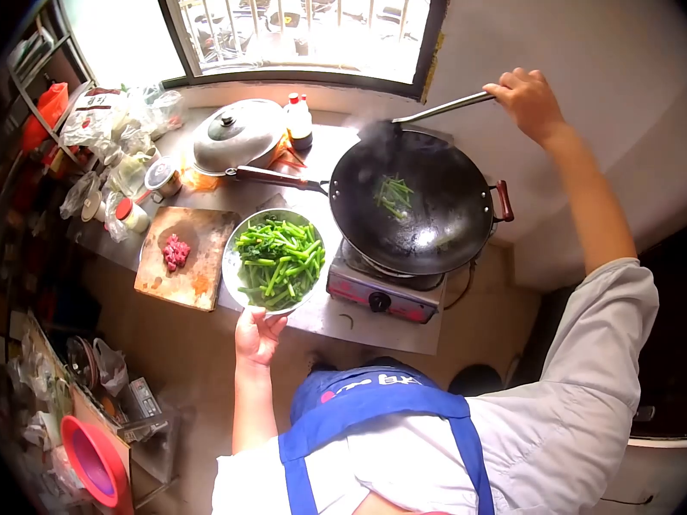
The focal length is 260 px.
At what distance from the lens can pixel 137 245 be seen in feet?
2.368

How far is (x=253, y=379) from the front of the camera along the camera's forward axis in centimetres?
38.3

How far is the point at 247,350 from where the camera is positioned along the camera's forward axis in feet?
1.269

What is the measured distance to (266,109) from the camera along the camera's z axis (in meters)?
0.695

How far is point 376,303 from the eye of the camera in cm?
61.2

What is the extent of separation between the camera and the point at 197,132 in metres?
0.718

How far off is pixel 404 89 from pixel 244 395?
959 mm

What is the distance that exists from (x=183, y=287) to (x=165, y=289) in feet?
0.239

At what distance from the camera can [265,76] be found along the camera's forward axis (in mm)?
794

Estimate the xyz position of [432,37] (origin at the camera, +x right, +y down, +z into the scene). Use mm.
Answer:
(242, -631, 521)

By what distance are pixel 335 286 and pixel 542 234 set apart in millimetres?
1513

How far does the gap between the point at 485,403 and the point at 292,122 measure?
833 mm

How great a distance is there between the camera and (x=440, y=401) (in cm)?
24.0

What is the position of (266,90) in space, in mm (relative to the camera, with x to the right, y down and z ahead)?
(-304, -637, 831)

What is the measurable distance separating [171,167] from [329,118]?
59.8 centimetres

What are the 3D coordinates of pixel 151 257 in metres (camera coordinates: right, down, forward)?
(-0.639, 0.003, 0.704)

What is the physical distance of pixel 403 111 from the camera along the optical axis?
80.3 centimetres

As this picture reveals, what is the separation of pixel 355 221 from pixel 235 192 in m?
0.485
